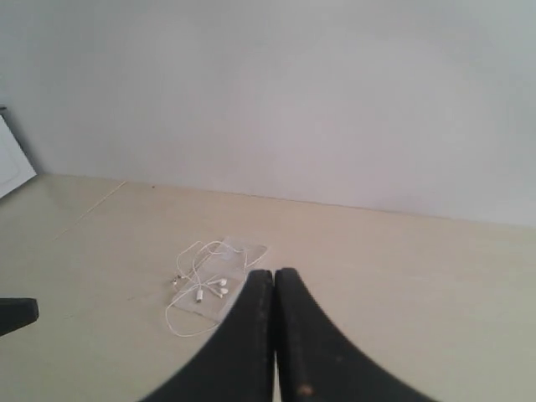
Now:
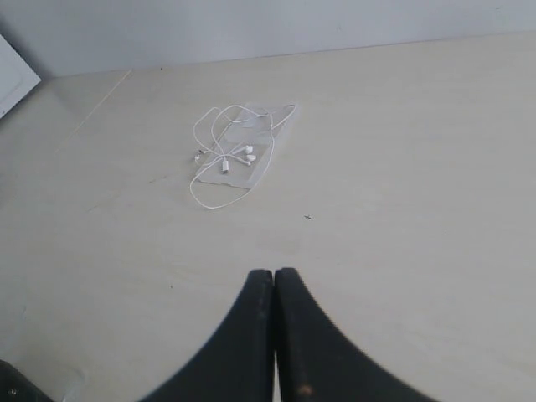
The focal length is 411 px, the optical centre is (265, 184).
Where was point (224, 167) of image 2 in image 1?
[198, 296]
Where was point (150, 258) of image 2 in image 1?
[116, 379]
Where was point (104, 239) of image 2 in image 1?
[74, 353]
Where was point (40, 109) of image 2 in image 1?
[30, 203]
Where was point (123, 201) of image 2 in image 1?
[98, 315]
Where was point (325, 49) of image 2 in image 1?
[298, 200]
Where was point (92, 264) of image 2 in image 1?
[59, 377]
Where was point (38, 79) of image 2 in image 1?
[34, 174]
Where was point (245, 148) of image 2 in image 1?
[220, 281]
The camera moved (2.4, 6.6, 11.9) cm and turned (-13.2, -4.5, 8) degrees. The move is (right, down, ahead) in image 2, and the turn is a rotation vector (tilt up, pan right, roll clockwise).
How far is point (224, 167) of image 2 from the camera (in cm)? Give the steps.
Same point in image 1: (198, 296)
Lens distortion: small
Corrected for the turn = (198, 296) rotated by (13.2, 4.5, -8) degrees = (242, 204)
Disparity in y = 204 - 167 = 37 px
Pixels from centre = 204 - 184 = 20 px
Depth = (focal length × move down - pixels from centre × move ahead) / disparity = (411 × 6.6 - 20 × 11.9) / 37 = (2712.6 - 238) / 37 = 2474.6 / 37 = 66.9 cm
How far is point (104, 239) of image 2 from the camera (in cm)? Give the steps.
Same point in image 1: (74, 353)
Lens distortion: small
Corrected for the turn = (74, 353) rotated by (13.2, 4.5, -8) degrees = (140, 267)
Disparity in x = 140 - 104 = 36 px
Pixels from centre = 140 - 265 = -125 px
Depth = (focal length × move right - pixels from centre × move ahead) / disparity = (411 × 2.4 - (-125) × 11.9) / 36 = (986.4 - (-1487.5)) / 36 = 2473.9 / 36 = 68.7 cm
